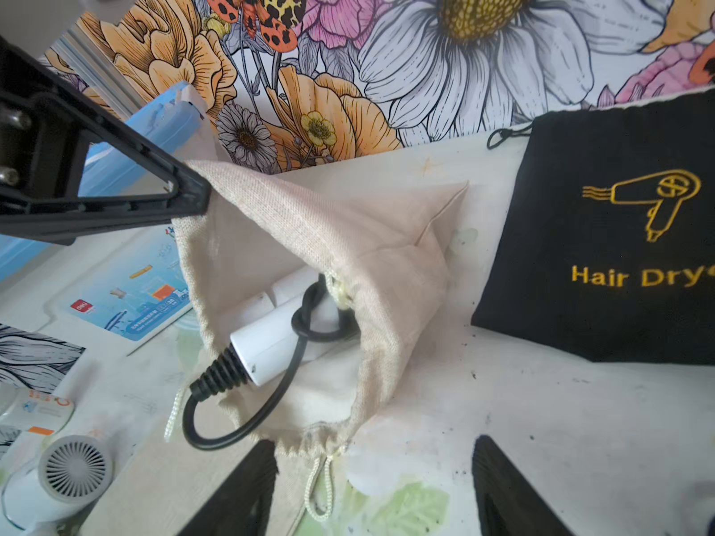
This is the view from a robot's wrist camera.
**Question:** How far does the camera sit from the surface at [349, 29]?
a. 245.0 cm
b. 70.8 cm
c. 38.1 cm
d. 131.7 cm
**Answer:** c

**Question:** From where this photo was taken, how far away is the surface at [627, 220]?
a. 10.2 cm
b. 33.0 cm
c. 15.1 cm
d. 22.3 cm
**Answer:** d

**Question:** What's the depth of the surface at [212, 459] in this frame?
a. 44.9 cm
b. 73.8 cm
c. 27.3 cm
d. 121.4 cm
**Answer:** c

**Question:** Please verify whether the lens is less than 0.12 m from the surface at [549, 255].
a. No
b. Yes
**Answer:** a

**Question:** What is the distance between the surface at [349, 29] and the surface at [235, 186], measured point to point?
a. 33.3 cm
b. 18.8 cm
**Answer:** a

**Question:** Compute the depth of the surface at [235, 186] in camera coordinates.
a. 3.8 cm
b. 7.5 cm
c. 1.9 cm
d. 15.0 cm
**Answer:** d

